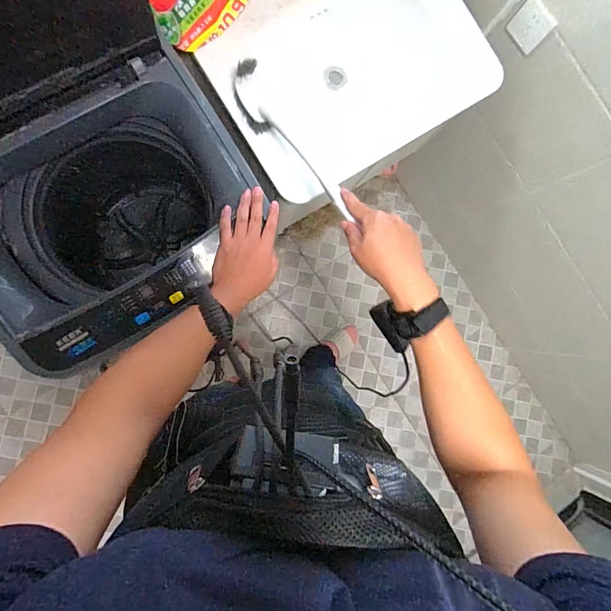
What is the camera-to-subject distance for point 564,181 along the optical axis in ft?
3.779

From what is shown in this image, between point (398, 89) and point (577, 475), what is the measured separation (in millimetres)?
1858

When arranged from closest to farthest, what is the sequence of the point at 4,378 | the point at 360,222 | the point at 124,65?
the point at 360,222, the point at 124,65, the point at 4,378

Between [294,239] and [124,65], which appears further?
[294,239]

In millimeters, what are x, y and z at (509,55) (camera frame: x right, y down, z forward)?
(548, -676, 1020)

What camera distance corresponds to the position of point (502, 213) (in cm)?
143.5

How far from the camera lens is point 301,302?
166.4 centimetres

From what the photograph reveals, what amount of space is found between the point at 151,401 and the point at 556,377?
1.740m

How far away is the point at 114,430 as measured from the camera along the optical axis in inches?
14.00

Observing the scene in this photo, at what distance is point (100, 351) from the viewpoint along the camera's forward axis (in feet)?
2.069

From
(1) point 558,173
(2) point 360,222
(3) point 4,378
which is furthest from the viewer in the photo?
(3) point 4,378

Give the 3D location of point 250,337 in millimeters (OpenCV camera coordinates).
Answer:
(-106, 61, 743)

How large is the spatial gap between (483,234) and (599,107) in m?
0.654

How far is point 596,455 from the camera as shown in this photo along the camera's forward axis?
1676mm

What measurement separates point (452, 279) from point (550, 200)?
58.7 centimetres

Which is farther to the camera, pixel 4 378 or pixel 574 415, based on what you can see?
pixel 574 415

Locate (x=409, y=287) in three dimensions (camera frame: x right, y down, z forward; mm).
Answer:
(128, -23, 477)

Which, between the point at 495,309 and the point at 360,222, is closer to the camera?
the point at 360,222

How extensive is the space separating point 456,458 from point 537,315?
1344mm

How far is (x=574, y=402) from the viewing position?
1643 mm

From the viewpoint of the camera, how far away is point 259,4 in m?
0.760

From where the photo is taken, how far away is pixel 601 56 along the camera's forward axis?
86.8 cm

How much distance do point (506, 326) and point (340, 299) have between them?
2.409 feet
